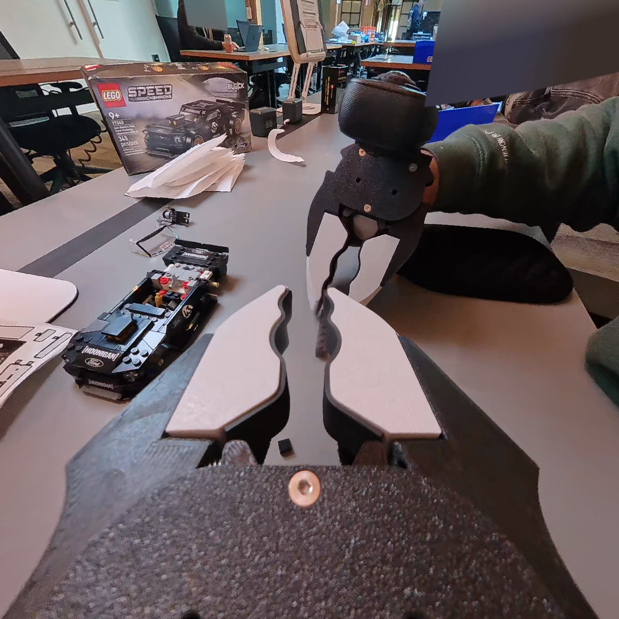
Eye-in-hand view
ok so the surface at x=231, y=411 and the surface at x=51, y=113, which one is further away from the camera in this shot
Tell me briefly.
The surface at x=51, y=113, by depth.
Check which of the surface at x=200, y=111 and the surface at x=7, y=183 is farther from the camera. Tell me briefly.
Looks like the surface at x=7, y=183.
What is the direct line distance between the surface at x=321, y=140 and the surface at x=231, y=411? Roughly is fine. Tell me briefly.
About 81 cm, straight-line.
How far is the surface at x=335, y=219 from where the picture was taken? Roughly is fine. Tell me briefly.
Close to 22 cm.
